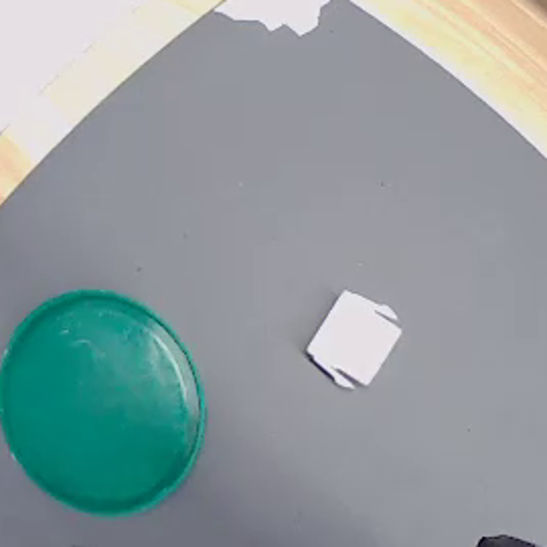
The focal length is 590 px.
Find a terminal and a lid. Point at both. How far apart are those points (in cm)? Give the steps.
Terminal: at (353, 341), depth ≈ 19.7 cm
Lid: at (100, 402), depth ≈ 19.9 cm
Difference across the image ≈ 9.5 cm
Depth difference = 19.9 − 19.7 = 0.2 cm
Distance = √(difference across the image² + depth difference²) = √(9.5² + 0.2²) = 9.5 cm
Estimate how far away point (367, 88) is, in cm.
23.0
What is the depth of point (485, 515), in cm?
18.6
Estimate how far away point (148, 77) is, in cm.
23.5
